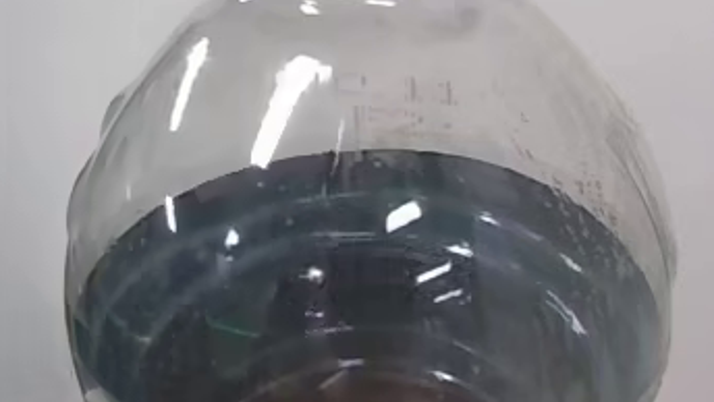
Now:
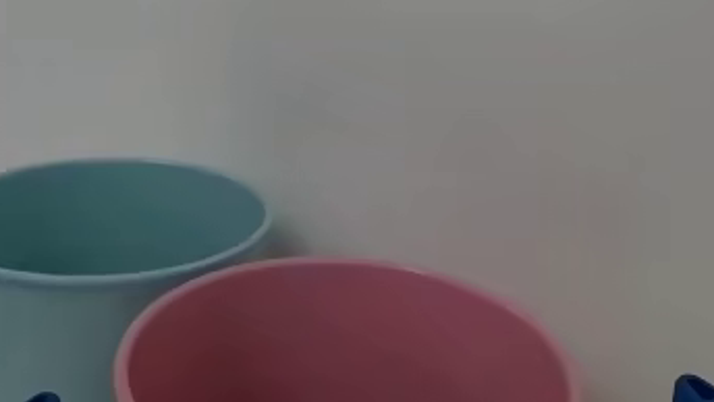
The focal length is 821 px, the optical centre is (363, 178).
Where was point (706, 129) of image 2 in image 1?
out of view
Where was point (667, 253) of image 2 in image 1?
out of view
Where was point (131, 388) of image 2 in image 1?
out of view
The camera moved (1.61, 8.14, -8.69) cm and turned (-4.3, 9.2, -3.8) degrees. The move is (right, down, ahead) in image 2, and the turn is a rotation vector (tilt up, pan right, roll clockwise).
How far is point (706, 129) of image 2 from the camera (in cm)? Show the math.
Match in image 1: out of view, so can't triangulate
Estimated depth: about 28.9 cm
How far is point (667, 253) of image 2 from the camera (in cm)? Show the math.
Match in image 1: out of view, so can't triangulate
Estimated depth: about 30.9 cm
